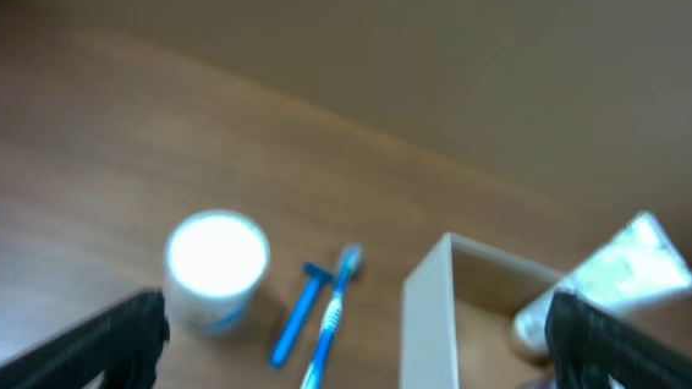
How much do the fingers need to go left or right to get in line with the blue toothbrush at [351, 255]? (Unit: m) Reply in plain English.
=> For the blue toothbrush at [351, 255]: 0.009 m left.
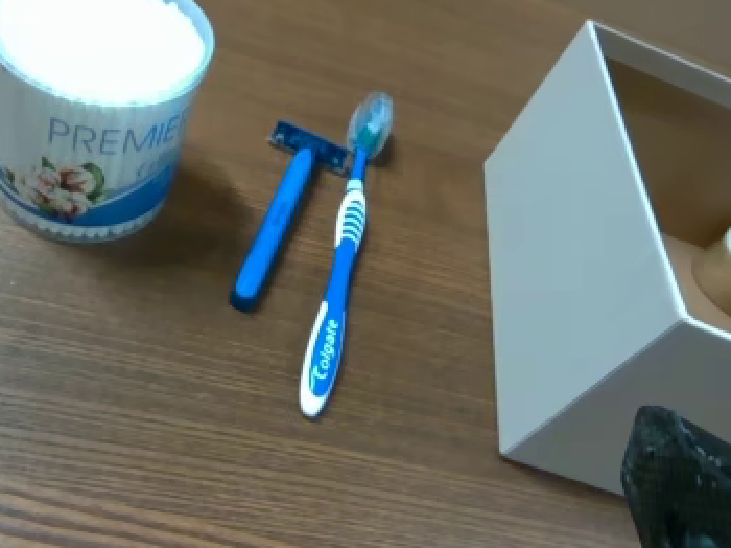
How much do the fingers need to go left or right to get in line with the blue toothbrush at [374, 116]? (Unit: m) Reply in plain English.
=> For the blue toothbrush at [374, 116]: 0.038 m right.
